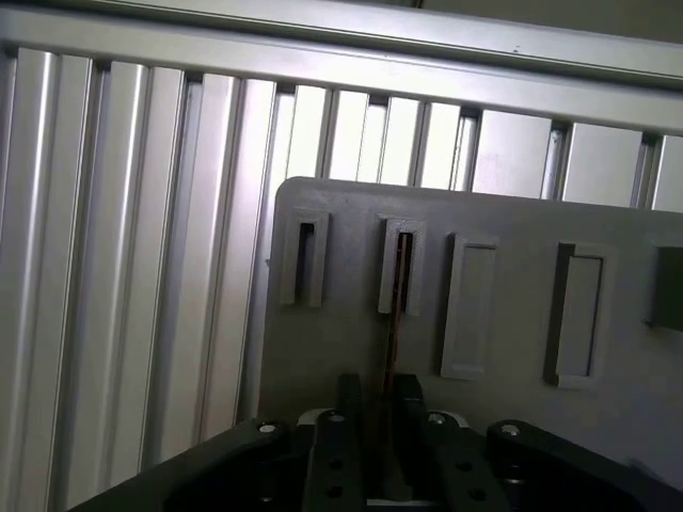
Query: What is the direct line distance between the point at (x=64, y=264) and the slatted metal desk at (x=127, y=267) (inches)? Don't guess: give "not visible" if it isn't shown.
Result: About 1.1 inches
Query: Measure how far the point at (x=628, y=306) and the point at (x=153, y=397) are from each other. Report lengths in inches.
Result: About 8.2 inches
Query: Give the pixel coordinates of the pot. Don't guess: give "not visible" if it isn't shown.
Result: not visible
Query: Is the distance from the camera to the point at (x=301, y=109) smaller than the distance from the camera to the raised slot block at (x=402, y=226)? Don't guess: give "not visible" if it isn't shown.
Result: Nope
